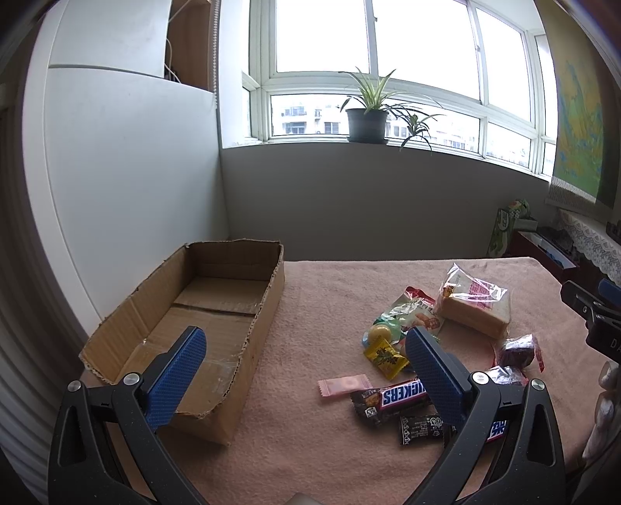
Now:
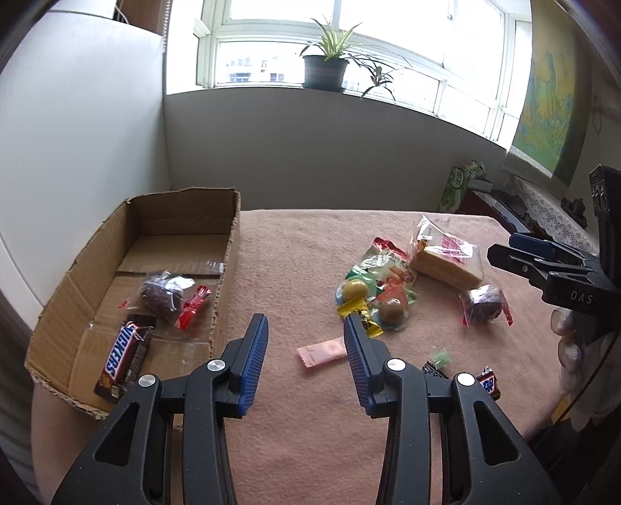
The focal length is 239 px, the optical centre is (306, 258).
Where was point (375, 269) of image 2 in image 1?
[402, 315]
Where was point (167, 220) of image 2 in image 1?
[220, 265]
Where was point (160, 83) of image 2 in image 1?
[215, 137]
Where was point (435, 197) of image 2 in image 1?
[483, 242]
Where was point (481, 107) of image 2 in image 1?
[523, 140]
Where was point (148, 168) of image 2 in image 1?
[207, 216]
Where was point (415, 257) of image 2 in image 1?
[441, 304]
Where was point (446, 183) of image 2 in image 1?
[493, 227]
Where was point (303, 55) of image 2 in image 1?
[345, 109]
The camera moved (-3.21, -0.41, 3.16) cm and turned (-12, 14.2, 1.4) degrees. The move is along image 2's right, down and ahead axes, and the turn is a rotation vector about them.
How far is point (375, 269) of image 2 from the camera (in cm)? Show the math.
Same point in image 1: (402, 315)
Lens distortion: too large to triangulate
Depth by eye ≈ 26.8 cm
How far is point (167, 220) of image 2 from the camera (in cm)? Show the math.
Same point in image 1: (220, 265)
Lens distortion: too large to triangulate
Depth by eye ≈ 27.4 cm
